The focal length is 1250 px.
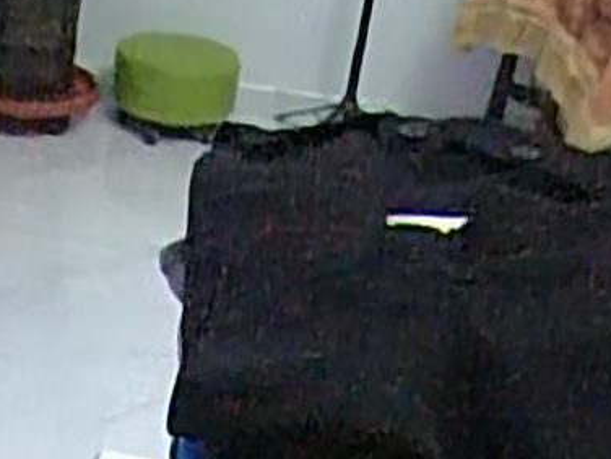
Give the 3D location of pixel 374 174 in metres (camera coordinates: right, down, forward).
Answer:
(0.029, -0.023, 0.561)

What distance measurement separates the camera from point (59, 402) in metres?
1.731

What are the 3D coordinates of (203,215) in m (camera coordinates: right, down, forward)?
(-0.049, -0.006, 0.593)

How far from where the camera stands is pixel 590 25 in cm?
200.2

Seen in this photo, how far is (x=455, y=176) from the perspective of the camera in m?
0.543

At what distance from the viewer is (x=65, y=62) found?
2334 millimetres

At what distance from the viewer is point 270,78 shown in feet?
7.421

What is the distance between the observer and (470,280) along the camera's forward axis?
1.666 ft

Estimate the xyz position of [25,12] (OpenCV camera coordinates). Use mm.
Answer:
(-509, -392, 2269)

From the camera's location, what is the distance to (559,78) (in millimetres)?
2189

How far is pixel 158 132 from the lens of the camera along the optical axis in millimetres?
2151

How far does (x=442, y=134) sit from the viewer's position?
565 mm

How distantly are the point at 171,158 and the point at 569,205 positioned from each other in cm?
153.4
